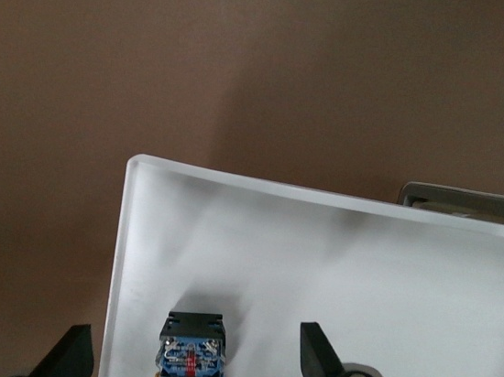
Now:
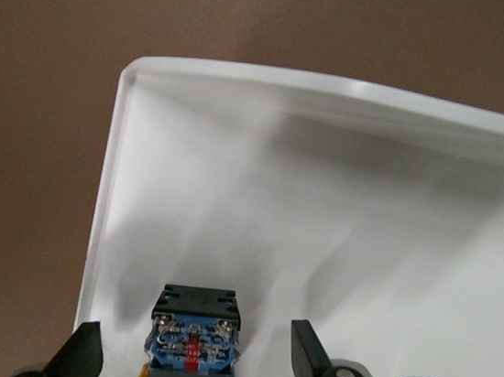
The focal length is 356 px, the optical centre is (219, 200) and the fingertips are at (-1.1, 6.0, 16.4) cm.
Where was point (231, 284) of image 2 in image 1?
[219, 309]
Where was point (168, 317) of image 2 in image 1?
[171, 339]
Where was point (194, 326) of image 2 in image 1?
[191, 345]
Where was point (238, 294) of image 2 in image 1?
[224, 317]
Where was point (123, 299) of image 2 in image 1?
[138, 326]
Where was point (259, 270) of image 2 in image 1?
[240, 299]
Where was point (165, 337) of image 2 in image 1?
[170, 353]
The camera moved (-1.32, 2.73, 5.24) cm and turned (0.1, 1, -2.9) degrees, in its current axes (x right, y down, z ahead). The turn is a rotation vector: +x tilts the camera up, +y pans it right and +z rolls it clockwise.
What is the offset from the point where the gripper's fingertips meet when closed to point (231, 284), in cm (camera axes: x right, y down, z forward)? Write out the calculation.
Same point in image 1: (219, 309)
Lens distortion: small
Corrected for the turn = (219, 309) rotated by (-0.1, -1, 2.9) degrees = (207, 309)
Disparity in y = 309 - 284 = 25 px
Pixels from centre = 309 - 200 = 109 px
Depth = (focal length × move down - pixels from centre × move ahead) / disparity = (356 × 2.73 - 109 × 5.24) / 25 = (971.88 - 571.16) / 25 = 400.72 / 25 = 16.0 cm
Right of the camera = (x - centre x) × depth / focal length = (231 - 219) × 16.0 / 356 = 0.5 cm
Down from the camera = (y - centre y) × depth / focal length = (284 - 200) × 16.0 / 356 = 3.8 cm
From the fingertips = (right, down, depth) - fingertips = (0.5, 3.8, 16.0) - (-1.1, 6.0, 16.4) = (1.6, -2.2, -0.4) cm
Between the fingers? no
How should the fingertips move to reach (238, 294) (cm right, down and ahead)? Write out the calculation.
Same point in image 1: (224, 317)
Lens distortion: small
Corrected for the turn = (224, 317) rotated by (-0.1, -1, 2.9) degrees = (212, 318)
Disparity in x = 212 - 238 = -26 px
Pixels from centre = 212 - 219 = -7 px
Depth = (focal length × move right - pixels from centre × move ahead) / disparity = (356 × (-1.32) - (-7) × 5.24) / (-26) = (-469.92 - (-36.68)) / (-26) = -433.24 / (-26) = 16.7 cm
Right of the camera = (x - centre x) × depth / focal length = (238 - 219) × 16.7 / 356 = 0.9 cm
Down from the camera = (y - centre y) × depth / focal length = (294 - 200) × 16.7 / 356 = 4.4 cm
From the fingertips = (right, down, depth) - fingertips = (0.9, 4.4, 16.7) - (-1.1, 6.0, 16.4) = (2.0, -1.6, 0.3) cm
Between the fingers? maybe
